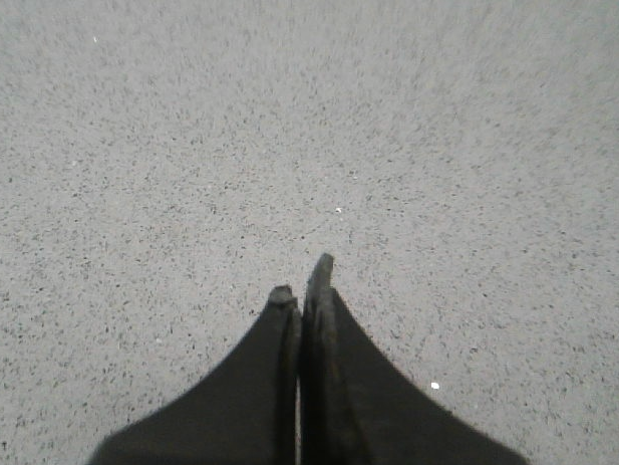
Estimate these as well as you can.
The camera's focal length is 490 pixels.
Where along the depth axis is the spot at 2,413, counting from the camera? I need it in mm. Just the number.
275
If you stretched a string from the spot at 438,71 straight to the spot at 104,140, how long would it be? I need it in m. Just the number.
0.282
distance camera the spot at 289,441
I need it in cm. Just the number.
8.0
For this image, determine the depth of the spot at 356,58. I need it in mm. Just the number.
430
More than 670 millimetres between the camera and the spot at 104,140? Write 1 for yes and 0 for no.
0
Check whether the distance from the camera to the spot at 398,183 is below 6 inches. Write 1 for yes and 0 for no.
0
